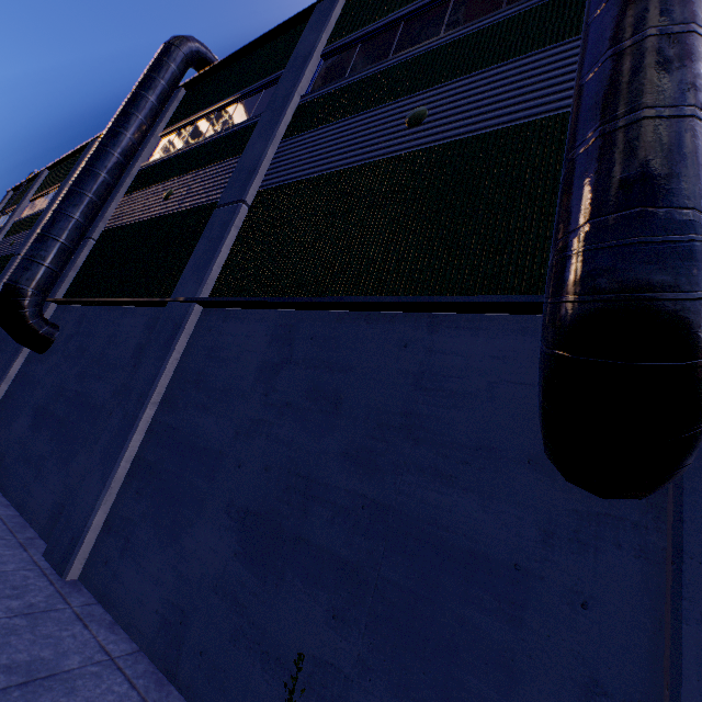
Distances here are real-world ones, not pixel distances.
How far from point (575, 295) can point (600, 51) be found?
2.28 meters

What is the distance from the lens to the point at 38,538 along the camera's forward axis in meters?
6.52

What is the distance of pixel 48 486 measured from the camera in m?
7.15

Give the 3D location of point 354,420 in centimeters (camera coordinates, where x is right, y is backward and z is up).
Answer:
(5, -427, -85)

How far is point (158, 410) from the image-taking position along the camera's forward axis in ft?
20.8

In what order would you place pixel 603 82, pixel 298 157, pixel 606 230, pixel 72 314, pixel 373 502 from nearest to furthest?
pixel 606 230, pixel 603 82, pixel 373 502, pixel 298 157, pixel 72 314

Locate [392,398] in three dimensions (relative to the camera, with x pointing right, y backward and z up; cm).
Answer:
(49, -414, -56)

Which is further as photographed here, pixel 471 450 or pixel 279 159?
pixel 279 159

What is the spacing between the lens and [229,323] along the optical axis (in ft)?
20.9

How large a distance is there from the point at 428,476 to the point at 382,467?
52 centimetres

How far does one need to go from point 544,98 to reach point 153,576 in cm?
854

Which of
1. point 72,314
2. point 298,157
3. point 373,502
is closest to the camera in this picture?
point 373,502

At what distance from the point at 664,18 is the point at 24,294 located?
526 inches

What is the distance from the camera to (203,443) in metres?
5.42

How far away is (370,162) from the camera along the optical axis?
6230 mm

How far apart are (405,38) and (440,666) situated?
34.6ft

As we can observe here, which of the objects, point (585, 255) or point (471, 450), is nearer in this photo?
point (585, 255)

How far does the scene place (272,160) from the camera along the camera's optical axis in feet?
26.6

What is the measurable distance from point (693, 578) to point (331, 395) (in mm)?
3508

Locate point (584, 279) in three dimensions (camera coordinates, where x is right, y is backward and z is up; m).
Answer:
(1.47, -2.21, 0.45)

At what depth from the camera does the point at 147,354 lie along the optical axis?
272 inches

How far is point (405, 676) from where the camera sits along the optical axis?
3014 millimetres

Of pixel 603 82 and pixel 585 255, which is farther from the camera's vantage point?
pixel 603 82
